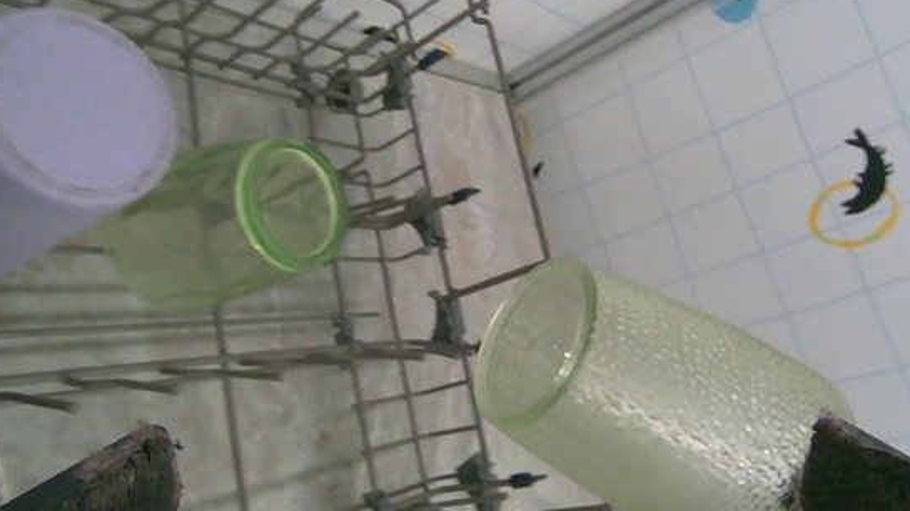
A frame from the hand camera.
### Verify: width of the green tumbler > 40 millimetres?
yes

### Who is nearer to the camera, the green tumbler or the lavender cup?
the lavender cup

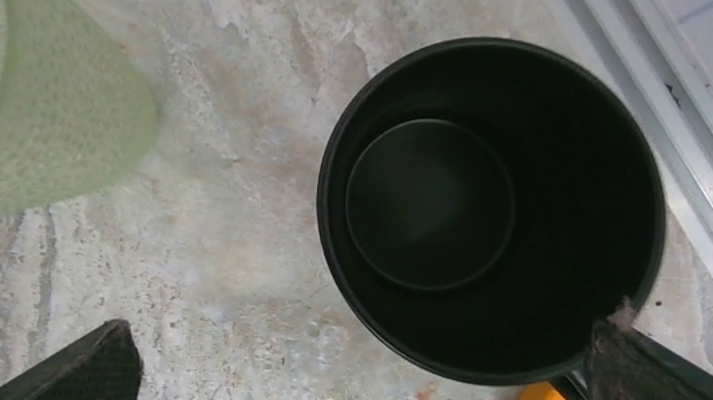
### Verify: width of the black mug > 60 millimetres?
yes

### Who is nearer to the camera, the black mug or the green tumbler?
the green tumbler

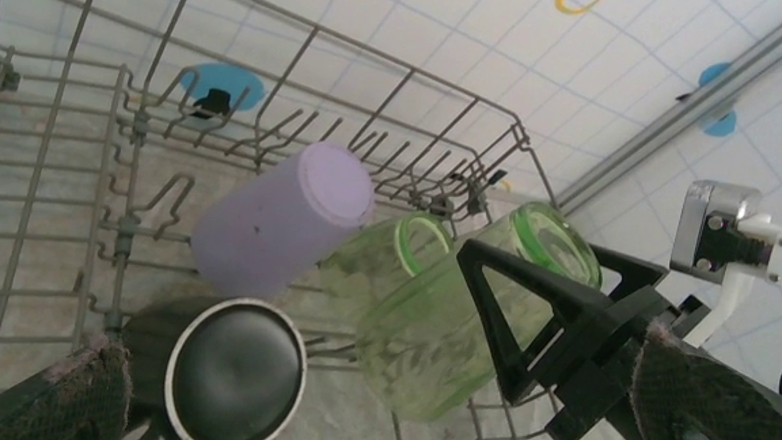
### Verify: width of the upturned lavender cup > 170 millimetres?
no

### Who is nearer to the camera, the upturned lavender cup or the black mug?
the black mug

